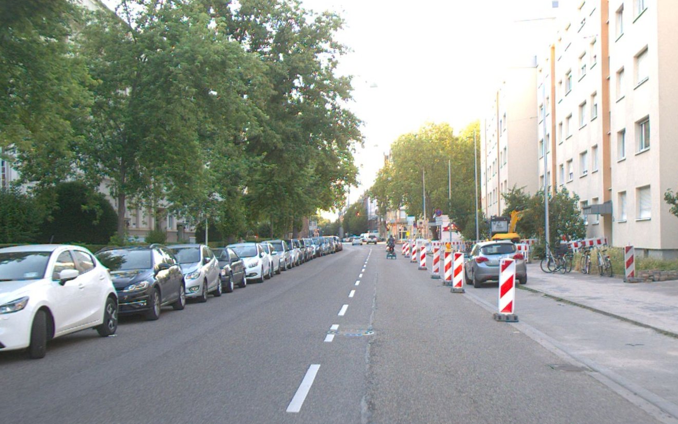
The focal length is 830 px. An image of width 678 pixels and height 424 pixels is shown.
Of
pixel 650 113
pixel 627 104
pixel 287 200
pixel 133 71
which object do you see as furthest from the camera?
pixel 287 200

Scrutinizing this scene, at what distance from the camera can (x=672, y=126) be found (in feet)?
105

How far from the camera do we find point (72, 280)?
12.3 m

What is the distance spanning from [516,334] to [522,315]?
3517 mm

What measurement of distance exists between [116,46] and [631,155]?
22.1 m

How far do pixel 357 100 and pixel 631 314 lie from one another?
4305cm

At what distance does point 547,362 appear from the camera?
1058 cm

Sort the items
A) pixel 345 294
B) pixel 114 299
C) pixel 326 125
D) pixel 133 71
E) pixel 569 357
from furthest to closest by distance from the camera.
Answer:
pixel 326 125, pixel 133 71, pixel 345 294, pixel 114 299, pixel 569 357

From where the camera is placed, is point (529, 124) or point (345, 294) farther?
point (529, 124)

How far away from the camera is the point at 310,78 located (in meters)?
54.8

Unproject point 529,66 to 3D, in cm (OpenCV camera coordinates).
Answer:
(1605, -1170, 6964)

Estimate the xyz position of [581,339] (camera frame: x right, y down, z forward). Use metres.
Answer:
(3.81, 1.91, 12.82)

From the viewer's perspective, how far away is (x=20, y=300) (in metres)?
11.2

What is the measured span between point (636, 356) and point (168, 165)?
23.0m

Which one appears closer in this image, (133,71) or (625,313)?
(625,313)

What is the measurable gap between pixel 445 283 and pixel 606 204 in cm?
1443

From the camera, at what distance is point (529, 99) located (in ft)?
228

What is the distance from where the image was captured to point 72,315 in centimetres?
1241

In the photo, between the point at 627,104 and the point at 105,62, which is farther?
the point at 627,104

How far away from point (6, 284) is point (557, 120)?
50832 mm

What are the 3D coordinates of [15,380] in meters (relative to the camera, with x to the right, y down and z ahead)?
(-3.58, 1.79, 9.52)

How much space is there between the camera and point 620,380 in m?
9.19

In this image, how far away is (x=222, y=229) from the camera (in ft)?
183
